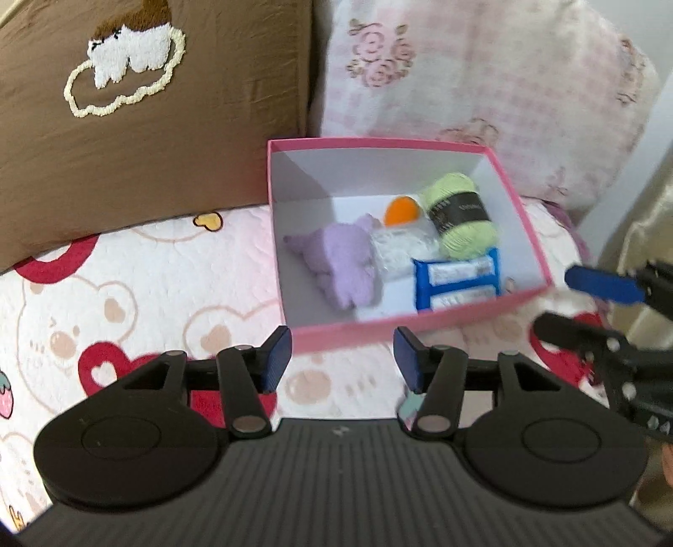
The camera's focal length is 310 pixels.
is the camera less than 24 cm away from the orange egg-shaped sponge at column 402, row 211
No

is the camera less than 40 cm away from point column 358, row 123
Yes

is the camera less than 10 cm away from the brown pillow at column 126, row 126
No

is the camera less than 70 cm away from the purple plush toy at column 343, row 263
Yes

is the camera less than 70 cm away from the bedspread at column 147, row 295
Yes

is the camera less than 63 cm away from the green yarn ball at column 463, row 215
Yes

